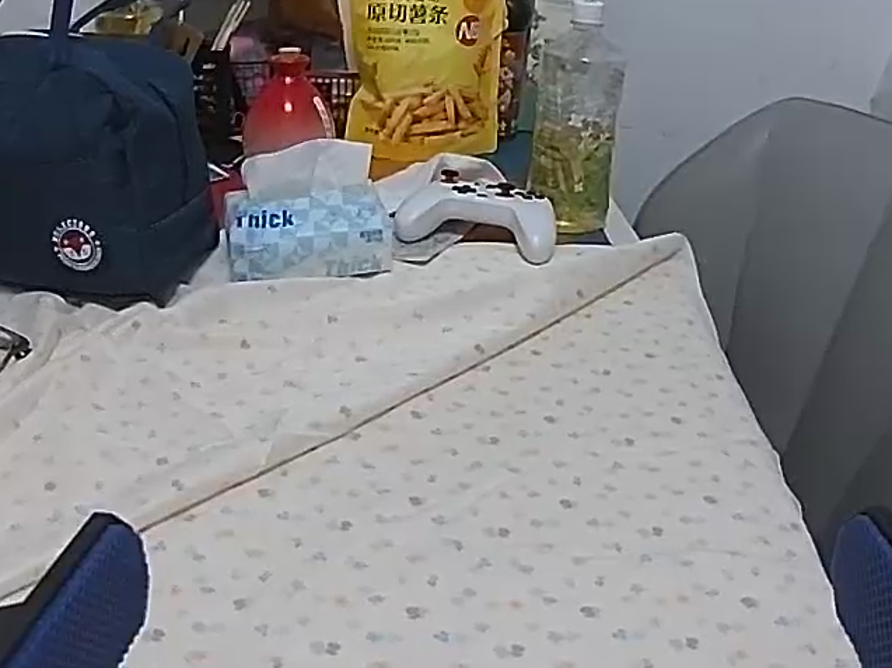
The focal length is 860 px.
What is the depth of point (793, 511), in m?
0.502
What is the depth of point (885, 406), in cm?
75.4
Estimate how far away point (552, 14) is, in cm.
113.4
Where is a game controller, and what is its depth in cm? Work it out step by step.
Position in the image: (497, 205)
Edges: (403, 203), (555, 228)
Size in pixels = √((555 − 403)² + (228 − 203)²) = 154 px
Actual size ≈ 14.7 cm
Distance = focal length × actual size / size in pixels = 860 × 14.7 / 154 = 82.1 cm
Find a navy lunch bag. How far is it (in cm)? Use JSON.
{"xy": [69, 160], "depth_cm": 58.3}
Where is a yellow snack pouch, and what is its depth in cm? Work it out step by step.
Position in the image: (427, 9)
Edges: (349, 46), (498, 57)
Size in pixels = √((498 − 349)² + (57 − 46)²) = 149 px
Actual size ≈ 18.0 cm
Distance = focal length × actual size / size in pixels = 860 × 18.0 / 149 = 103.9 cm
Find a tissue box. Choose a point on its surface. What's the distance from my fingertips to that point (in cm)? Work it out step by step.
Where the fingertips would meet: at (483, 503), depth ≈ 13.1 cm
Tissue box: at (333, 230), depth ≈ 70.4 cm
Ahead = object depth − fingertip depth = 70.4 − 13.1 = 57.3 cm
Right of the fingertips ≈ -12.5 cm
Down from the fingertips ≈ -7.5 cm
Distance = √(ahead² + right² + down²) = √(57.3² + (-12.5)² + (-7.5)²) = 59.1 cm
